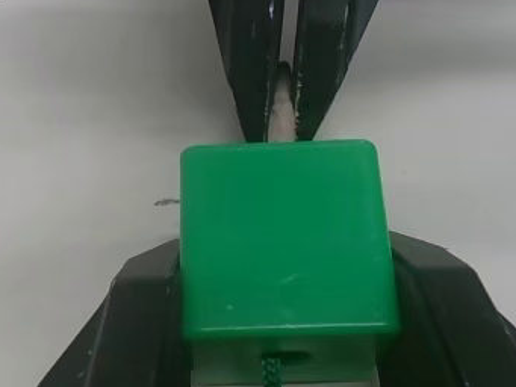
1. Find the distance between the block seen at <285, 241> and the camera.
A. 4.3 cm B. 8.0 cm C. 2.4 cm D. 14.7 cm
B.
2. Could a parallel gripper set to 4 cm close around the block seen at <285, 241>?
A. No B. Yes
B.
